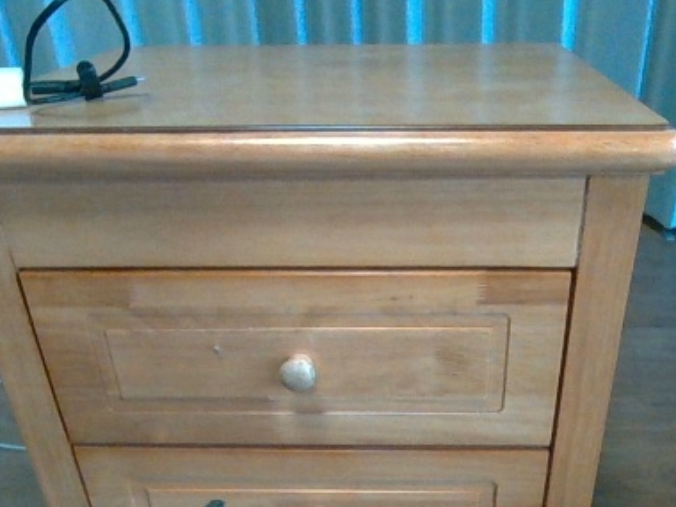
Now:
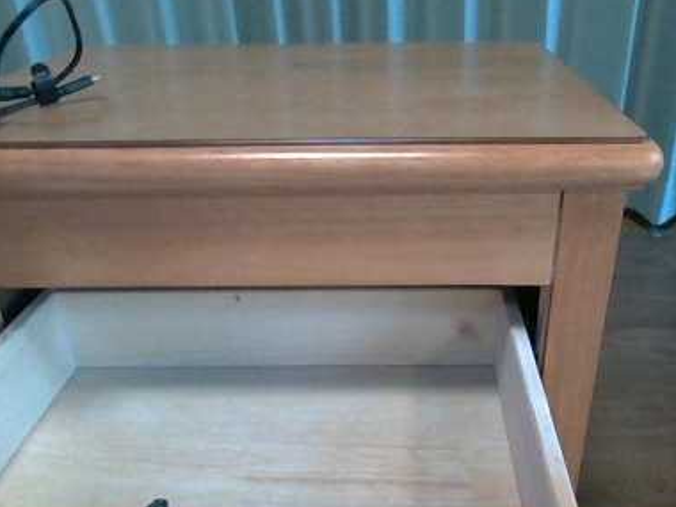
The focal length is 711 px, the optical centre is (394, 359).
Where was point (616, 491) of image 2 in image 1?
[632, 483]
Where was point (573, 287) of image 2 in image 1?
[597, 269]
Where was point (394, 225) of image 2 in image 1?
[427, 208]
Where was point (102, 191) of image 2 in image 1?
[154, 174]
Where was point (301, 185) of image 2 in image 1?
[341, 169]
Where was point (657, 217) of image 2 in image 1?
[670, 221]
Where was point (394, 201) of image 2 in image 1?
[428, 186]
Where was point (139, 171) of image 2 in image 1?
[190, 155]
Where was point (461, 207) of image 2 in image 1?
[492, 191]
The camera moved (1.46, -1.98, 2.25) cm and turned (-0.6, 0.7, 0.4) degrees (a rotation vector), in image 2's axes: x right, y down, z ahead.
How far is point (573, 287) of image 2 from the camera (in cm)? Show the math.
In image 1: (597, 269)
Lens distortion: small
With the camera's turn undone = (597, 269) rotated by (0.6, -0.7, -0.4) degrees = (587, 260)
Parallax in y = 260 - 287 = -27 px
Pixels from centre = 260 - 359 = -99 px
Depth = (focal length * move down - pixels from centre * move ahead) / parallax = (711 * (-1.98) - (-99) * 2.25) / (-27) = (-1407.78 - (-222.75)) / (-27) = -1185.03 / (-27) = 43.9 cm
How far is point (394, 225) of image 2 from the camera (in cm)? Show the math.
In image 1: (427, 208)
Lens distortion: small
With the camera's turn undone = (427, 208) rotated by (0.6, -0.7, -0.4) degrees = (417, 200)
Parallax in y = 200 - 225 = -25 px
Pixels from centre = 200 - 359 = -159 px
Depth = (focal length * move down - pixels from centre * move ahead) / parallax = (711 * (-1.98) - (-159) * 2.25) / (-25) = (-1407.78 - (-357.75)) / (-25) = -1050.03 / (-25) = 42.0 cm
